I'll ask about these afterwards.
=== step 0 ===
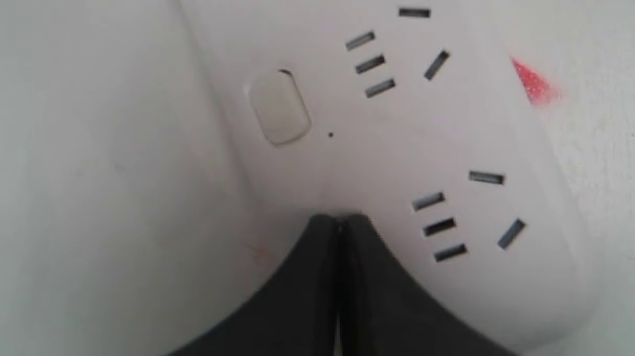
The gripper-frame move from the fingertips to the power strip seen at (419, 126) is 20 mm to the right, 30 mm up and 22 mm forward.
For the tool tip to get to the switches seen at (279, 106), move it 16 mm to the left, 33 mm up and 30 mm forward.
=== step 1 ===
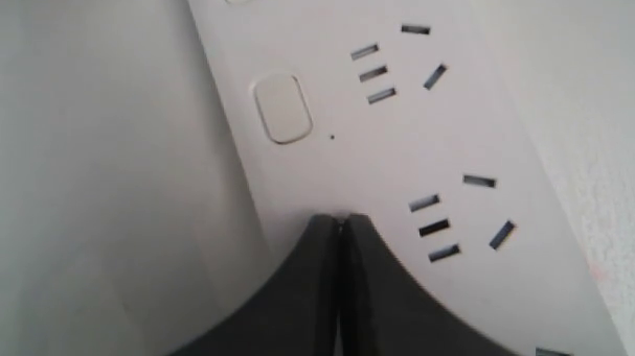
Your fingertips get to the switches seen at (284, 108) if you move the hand 14 mm to the left, 32 mm up and 31 mm forward.
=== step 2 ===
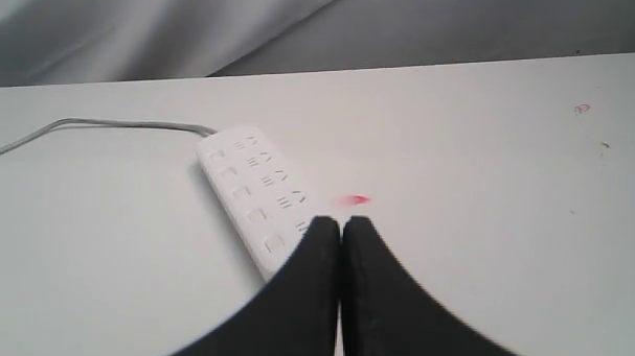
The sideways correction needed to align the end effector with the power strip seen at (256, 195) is 66 mm to the left.
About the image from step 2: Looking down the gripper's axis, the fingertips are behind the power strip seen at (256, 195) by 305 mm.
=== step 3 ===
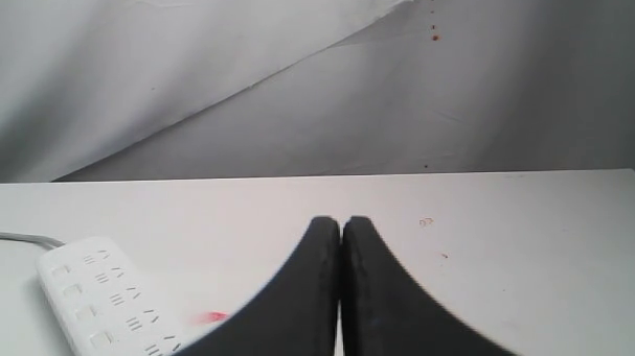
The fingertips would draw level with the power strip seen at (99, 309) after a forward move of 252 mm.
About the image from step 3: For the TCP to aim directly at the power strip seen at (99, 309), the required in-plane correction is 191 mm to the left and 210 mm down.
